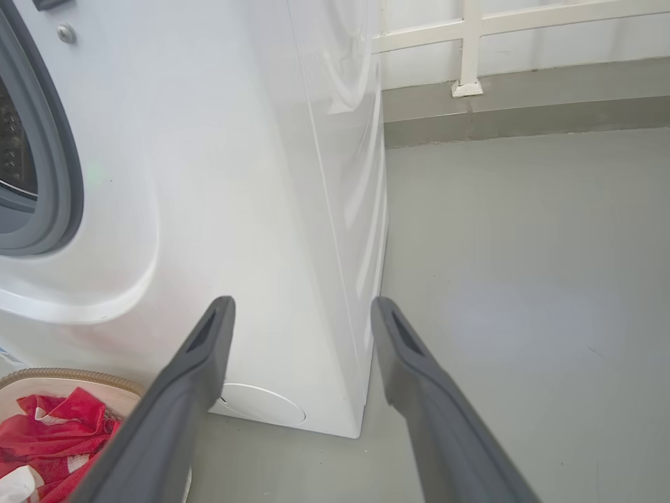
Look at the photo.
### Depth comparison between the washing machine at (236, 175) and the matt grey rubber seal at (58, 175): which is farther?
The matt grey rubber seal

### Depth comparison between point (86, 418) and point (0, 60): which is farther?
Point (86, 418)

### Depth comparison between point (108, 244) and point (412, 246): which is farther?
Point (412, 246)

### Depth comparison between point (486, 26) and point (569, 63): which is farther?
Point (569, 63)

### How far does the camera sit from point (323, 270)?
~203mm

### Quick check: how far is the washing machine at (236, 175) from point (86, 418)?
~401mm

